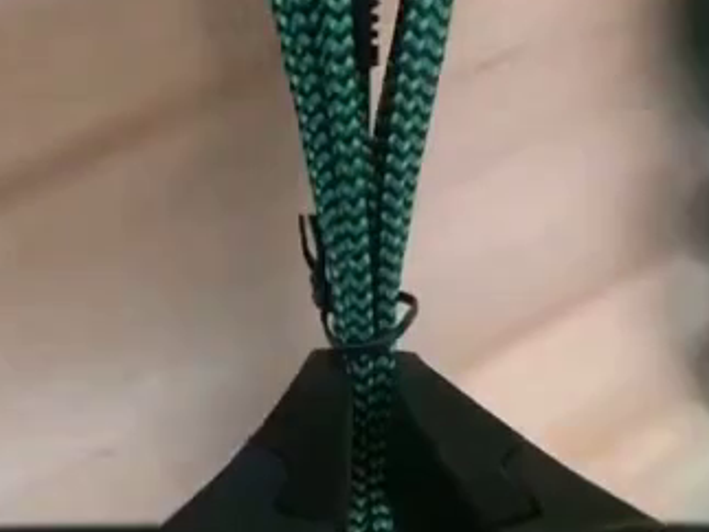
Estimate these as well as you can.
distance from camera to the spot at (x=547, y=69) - 14 cm
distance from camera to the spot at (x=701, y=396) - 19 cm
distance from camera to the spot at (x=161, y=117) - 11 cm
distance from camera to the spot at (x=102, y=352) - 12 cm
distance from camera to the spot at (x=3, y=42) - 10 cm
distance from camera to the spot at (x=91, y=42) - 11 cm
